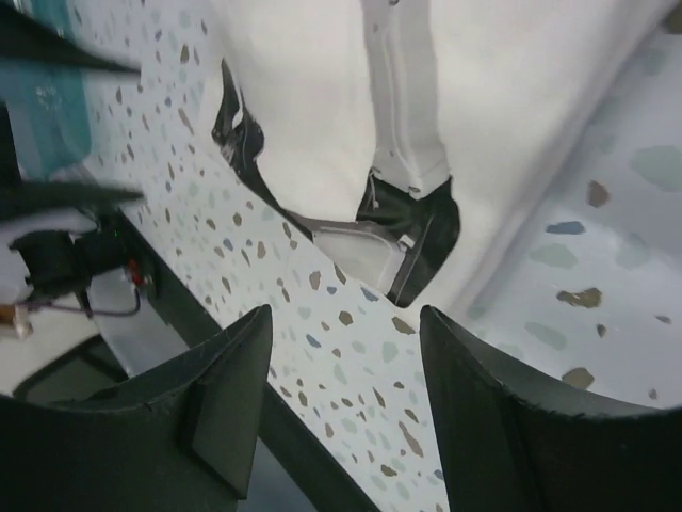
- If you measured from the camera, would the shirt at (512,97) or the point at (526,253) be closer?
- The shirt at (512,97)
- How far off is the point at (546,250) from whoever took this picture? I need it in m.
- 0.195 meters
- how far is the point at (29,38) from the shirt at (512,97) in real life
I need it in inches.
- 8.0 inches
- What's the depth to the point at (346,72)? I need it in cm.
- 21.4 centimeters
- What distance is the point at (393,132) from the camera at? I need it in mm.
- 207 millimeters
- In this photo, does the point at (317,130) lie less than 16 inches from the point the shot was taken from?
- Yep
